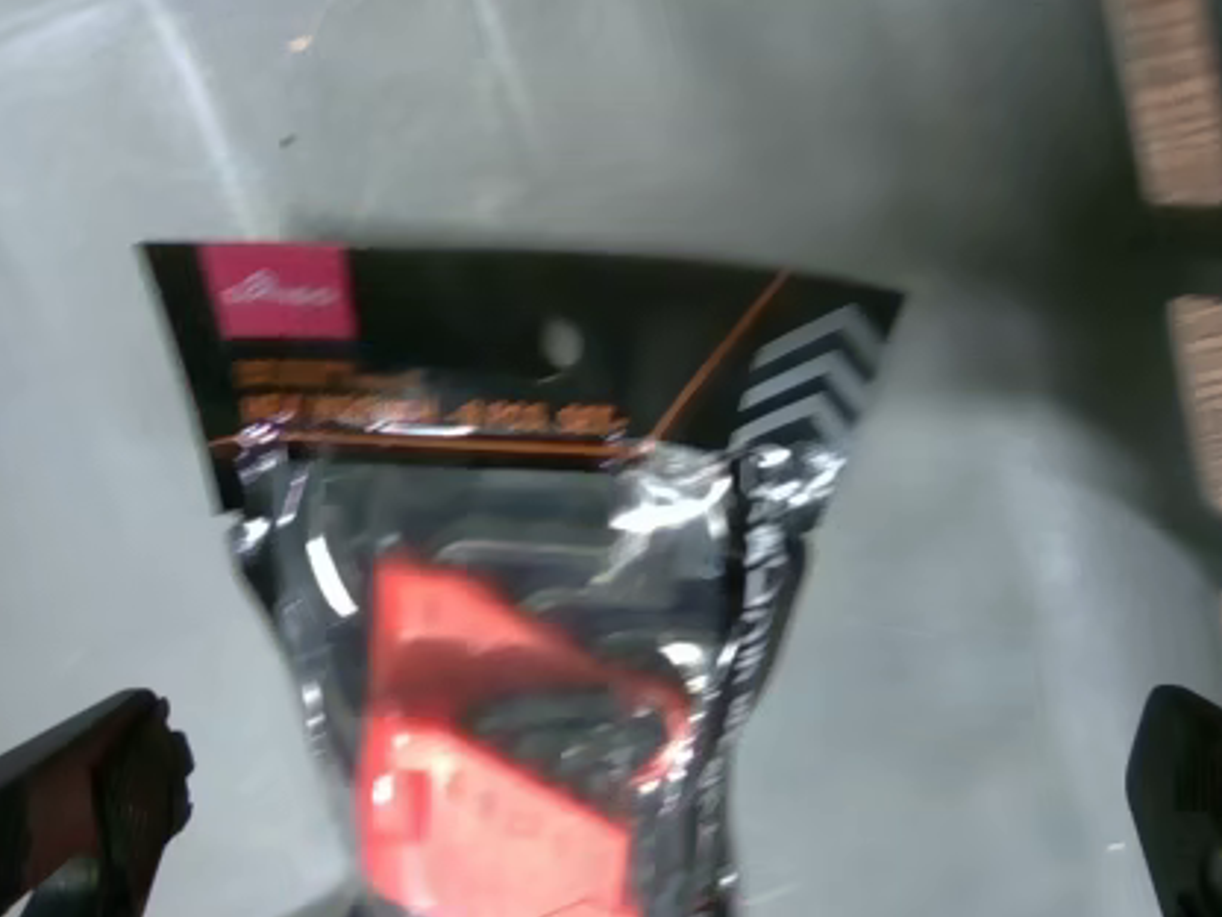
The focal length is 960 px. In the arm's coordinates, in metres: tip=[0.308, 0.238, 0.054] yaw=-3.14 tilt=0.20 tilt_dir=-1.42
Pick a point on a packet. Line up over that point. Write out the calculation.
Packet: pixel (527, 433)
Going straight down, the gripper lands at: (655, 610)
Gap right in the image ≈ -0.016 m
Gap up in the image ≈ 0.024 m
Image right, in the arm's axes = (cos(yaw), sin(yaw)) = (cos(-3.14), sin(-3.14)) = (-1.000, -0.002)
Image up, in the arm's axes = (-sin(yaw), cos(yaw)) = (0.002, -1.000)
Move = gap right × image right + gap up × image up = -0.016 × (-1.000, -0.002) + 0.024 × (0.002, -1.000) = (0.016, -0.024) m
Goal = tip + move = (0.308, 0.238) + (0.016, -0.024) = (0.324, 0.214) m
Length of the move = √(0.016² + (-0.024)²) = 0.029 m
Lined up already (within 0.02 m)? 0.029 ≥ 0.02, so no
